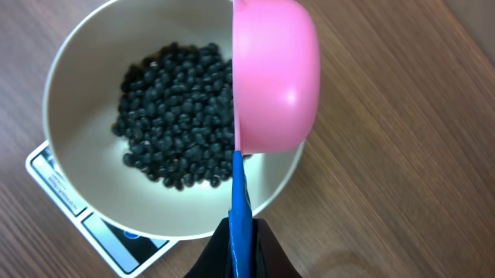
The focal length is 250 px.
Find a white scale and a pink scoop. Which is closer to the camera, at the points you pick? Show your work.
White scale: at (129, 251), depth ≈ 23.4 cm
Pink scoop: at (275, 50), depth ≈ 10.1 cm
Depths: 10.1 < 23.4
Closer: pink scoop
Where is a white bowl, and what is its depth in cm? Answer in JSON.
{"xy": [126, 30], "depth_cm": 18.3}
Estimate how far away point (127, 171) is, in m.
0.21
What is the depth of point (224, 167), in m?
0.22
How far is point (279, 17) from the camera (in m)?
0.10
